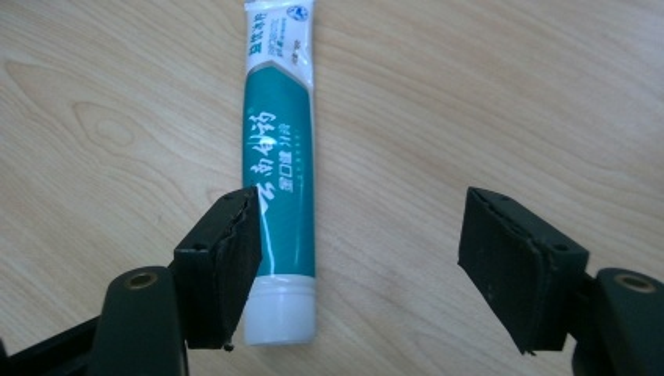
**How far from the camera would you say the toothpaste tube seen at (x=279, y=148) is? (in cm) Just the number.**
15.6

**what is distance between the spot at pixel (x=390, y=345) and the toothpaste tube seen at (x=279, y=148)
(in cm) Just the number.**
9.9

**Camera distance of the spot at pixel (x=335, y=180)? (in cm) Just the number.**
17.5

**In this picture, how far from the camera is the spot at pixel (x=494, y=331)? (in cm) Just the number.**
14.8

**Identify whichever of the spot at pixel (x=443, y=356) and the spot at pixel (x=635, y=24) lies farther from the camera.**
spot at pixel (x=635, y=24)

